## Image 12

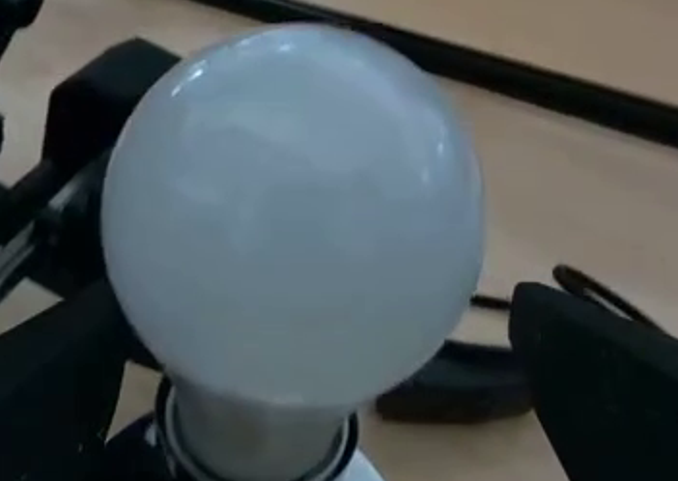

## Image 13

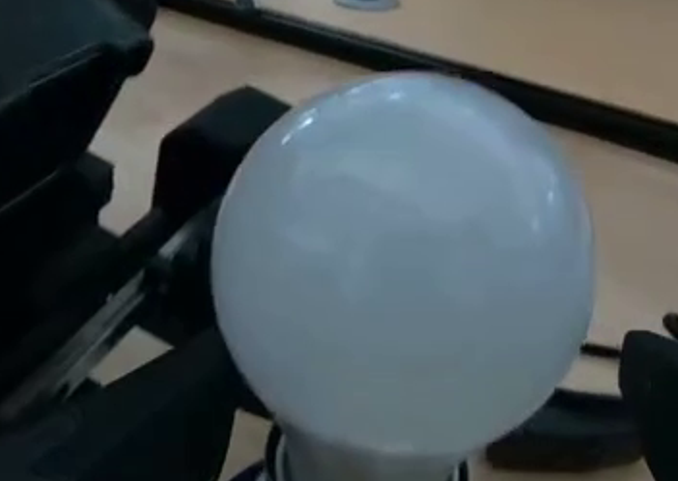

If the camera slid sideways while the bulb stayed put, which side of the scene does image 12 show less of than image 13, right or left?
Left

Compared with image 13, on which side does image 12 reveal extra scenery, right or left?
Right

